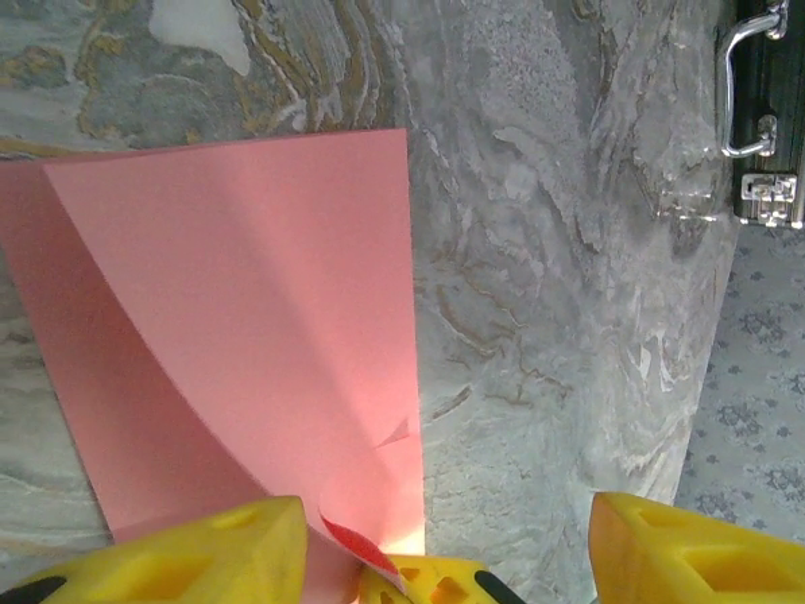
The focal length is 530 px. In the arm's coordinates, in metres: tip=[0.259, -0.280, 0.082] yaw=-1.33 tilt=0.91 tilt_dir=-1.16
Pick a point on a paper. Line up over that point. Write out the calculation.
Paper: at (217, 293)
Going straight down, the gripper lands at: (234, 413)
Error right in the image ≈ 0.001 m
Error up in the image ≈ 0.032 m
Image right, in the arm's axes = (cos(yaw), sin(yaw)) = (cos(-1.33), sin(-1.33)) = (0.238, -0.971)
Image up, in the arm's axes = (-sin(yaw), cos(yaw)) = (0.971, 0.238)
Move = error right × image right + error up × image up = 0.001 × (0.238, -0.971) + 0.032 × (0.971, 0.238) = (0.031, 0.007) m
Target = tip + move = (0.259, -0.280) + (0.031, 0.007) = (0.290, -0.273) m
Distance to move = √(0.031² + 0.007²) = 0.032 m
Lined up before the move (within 0.02 m)? 0.032 ≥ 0.02, so no
